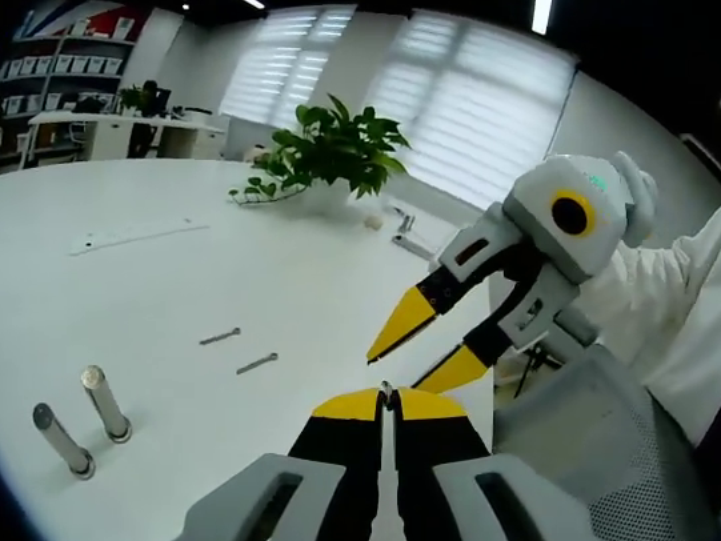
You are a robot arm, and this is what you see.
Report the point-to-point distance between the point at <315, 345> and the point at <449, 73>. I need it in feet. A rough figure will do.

9 ft

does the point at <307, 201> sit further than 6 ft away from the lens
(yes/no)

No

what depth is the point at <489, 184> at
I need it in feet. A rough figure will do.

7 ft

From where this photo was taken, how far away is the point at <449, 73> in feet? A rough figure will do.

6 ft

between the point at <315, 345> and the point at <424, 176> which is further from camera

The point at <424, 176>

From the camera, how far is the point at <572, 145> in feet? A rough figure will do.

6 ft

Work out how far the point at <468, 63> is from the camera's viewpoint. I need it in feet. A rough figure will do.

6 ft

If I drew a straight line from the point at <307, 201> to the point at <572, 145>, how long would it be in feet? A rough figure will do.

7 ft

